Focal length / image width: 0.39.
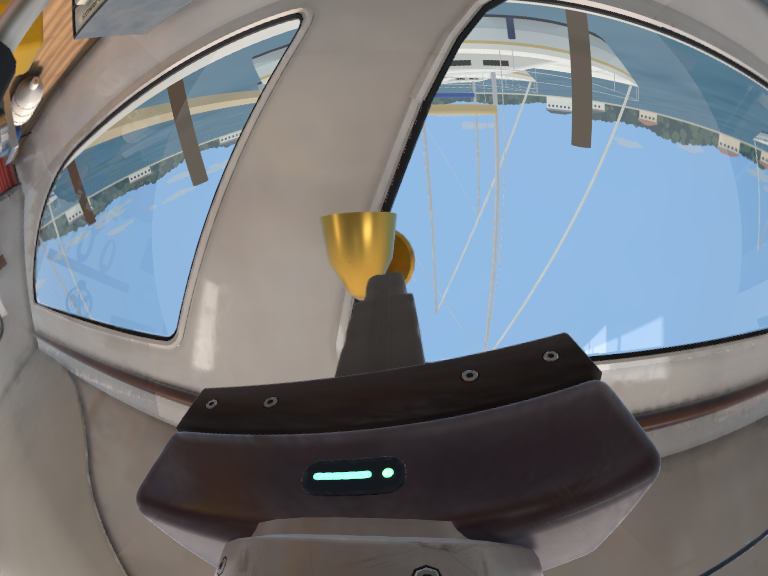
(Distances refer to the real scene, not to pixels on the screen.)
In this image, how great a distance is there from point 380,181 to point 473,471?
0.341 m

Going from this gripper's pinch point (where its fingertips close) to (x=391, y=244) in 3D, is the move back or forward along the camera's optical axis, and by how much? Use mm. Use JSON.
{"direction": "forward", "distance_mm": 77}

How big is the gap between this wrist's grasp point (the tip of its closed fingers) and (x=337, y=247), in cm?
8.4

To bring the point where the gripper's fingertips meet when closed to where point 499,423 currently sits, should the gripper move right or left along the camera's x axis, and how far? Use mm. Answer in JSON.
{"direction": "right", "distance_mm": 19}

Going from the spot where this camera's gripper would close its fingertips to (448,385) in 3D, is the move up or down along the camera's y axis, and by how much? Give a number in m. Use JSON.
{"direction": "down", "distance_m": 0.020}

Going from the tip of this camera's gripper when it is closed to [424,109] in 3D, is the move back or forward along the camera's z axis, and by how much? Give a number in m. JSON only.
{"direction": "forward", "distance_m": 0.140}

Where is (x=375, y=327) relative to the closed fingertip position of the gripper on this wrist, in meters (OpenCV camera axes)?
(-0.006, 0.014, -0.064)

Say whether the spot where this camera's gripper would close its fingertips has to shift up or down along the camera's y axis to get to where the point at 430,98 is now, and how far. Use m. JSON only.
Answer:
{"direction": "up", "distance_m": 0.238}

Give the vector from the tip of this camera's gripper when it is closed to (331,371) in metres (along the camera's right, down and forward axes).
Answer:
(-0.076, 0.114, 0.219)

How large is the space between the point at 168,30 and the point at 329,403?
30.48 inches

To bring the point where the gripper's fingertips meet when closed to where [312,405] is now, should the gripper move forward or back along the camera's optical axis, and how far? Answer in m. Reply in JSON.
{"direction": "back", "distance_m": 0.118}

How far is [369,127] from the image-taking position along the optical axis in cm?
34.2

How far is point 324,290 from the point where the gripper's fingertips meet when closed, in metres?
0.217

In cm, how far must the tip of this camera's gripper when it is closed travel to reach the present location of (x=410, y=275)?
16.7

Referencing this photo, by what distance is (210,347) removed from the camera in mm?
450

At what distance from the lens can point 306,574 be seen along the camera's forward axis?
2.4 centimetres

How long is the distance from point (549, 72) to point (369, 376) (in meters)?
30.950

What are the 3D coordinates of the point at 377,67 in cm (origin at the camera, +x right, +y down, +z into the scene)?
(-0.9, -29.1, 32.5)

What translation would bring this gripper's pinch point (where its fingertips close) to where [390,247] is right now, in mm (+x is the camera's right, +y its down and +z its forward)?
(3, -38, 77)

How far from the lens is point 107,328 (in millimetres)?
538
